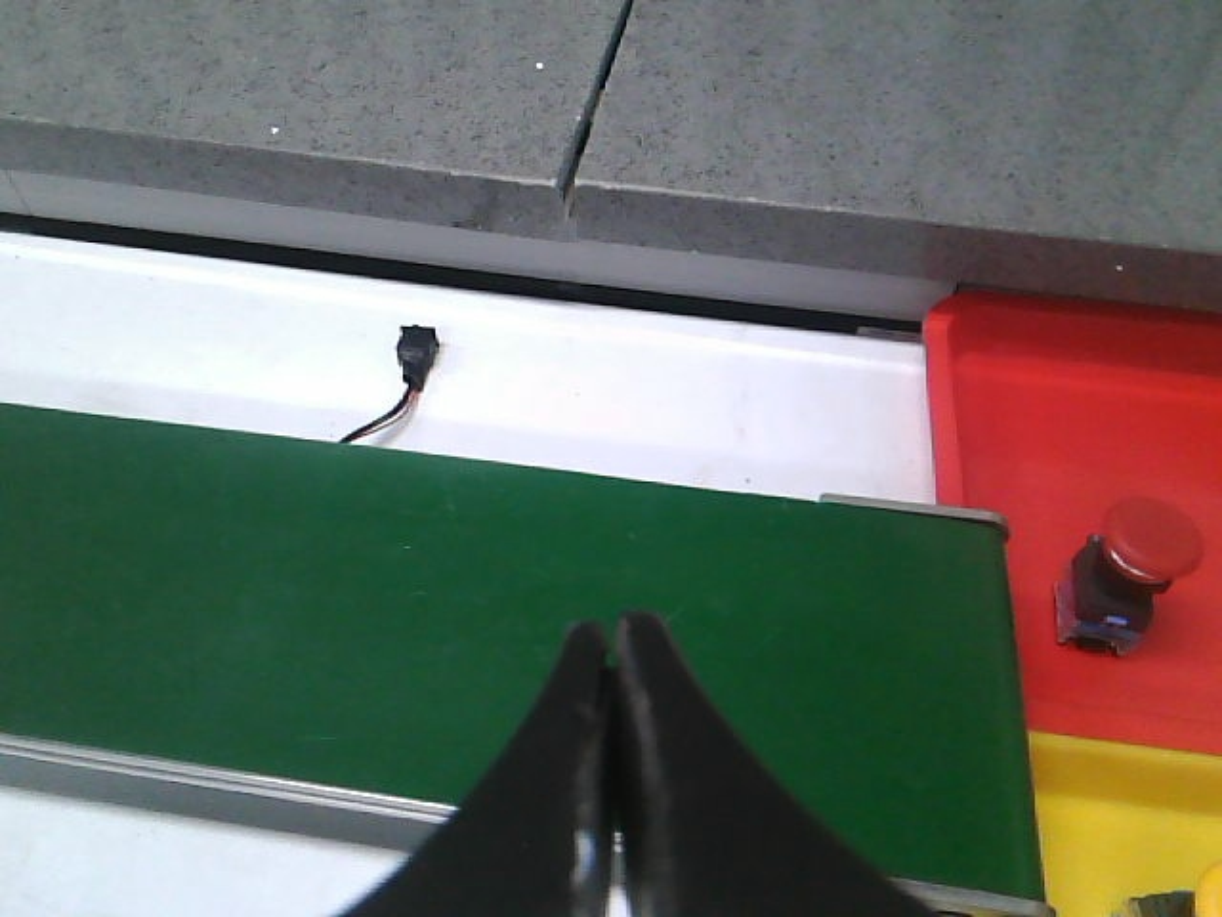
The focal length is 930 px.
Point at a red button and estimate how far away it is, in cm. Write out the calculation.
Pixel: (1156, 543)
Edge pixels: (1153, 499), (1153, 581)
Span in the image = 581 - 499 = 82 px
Actual span: about 3.5 cm
Depth = focal length * actual span / span in the image = 930 * 3.5 / 82 = 39.7 cm
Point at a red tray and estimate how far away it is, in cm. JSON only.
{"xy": [1072, 405], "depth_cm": 50.4}
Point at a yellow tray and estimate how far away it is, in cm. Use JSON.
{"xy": [1131, 812], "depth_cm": 37.5}
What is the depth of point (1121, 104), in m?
0.522
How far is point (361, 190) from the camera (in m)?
0.521
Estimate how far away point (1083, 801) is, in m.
0.377
